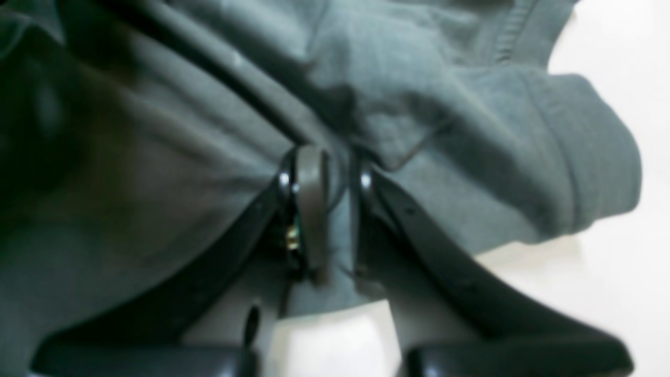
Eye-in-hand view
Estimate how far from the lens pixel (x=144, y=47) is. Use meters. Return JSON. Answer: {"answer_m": 0.118}
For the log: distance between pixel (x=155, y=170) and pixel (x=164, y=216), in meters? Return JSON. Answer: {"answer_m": 0.019}
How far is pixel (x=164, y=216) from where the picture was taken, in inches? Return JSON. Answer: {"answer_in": 4.6}
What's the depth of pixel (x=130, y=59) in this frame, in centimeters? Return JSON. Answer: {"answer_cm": 11.8}
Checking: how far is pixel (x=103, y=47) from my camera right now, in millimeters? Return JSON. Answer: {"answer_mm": 117}
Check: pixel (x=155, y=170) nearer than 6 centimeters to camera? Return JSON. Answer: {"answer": false}
